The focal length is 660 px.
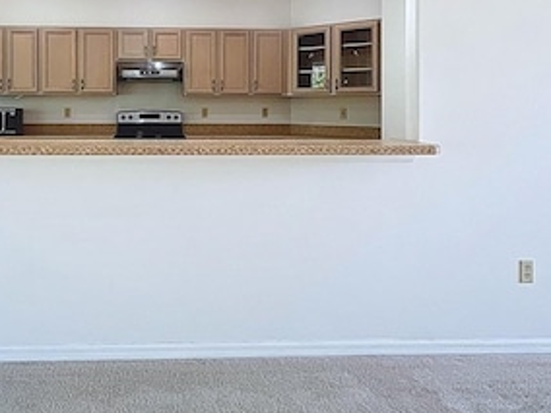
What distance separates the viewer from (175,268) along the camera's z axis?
3185mm

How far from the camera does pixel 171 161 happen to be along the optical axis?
3.12 m

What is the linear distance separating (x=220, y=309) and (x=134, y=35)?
3742mm

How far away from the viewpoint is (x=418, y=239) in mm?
3370

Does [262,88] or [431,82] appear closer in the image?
[431,82]

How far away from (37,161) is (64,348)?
34.9 inches

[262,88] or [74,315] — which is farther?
[262,88]

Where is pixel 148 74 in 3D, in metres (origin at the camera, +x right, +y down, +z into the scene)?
(-1.21, -1.26, 6.11)

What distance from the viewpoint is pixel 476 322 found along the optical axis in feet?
11.4

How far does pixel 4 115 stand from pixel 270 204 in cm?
382

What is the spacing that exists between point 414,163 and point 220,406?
4.72 ft

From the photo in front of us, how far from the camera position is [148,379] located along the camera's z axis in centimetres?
295

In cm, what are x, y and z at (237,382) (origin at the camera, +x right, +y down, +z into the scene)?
(-18, 74, 299)

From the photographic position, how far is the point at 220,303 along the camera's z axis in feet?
10.6

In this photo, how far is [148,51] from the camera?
615cm

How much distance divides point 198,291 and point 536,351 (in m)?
1.63

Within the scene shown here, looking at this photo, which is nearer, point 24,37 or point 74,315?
point 74,315

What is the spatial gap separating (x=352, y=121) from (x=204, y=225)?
3.39m

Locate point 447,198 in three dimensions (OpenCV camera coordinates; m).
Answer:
(0.80, -0.06, 3.37)

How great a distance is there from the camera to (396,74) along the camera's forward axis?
175 inches

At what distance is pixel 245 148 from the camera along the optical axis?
2967mm
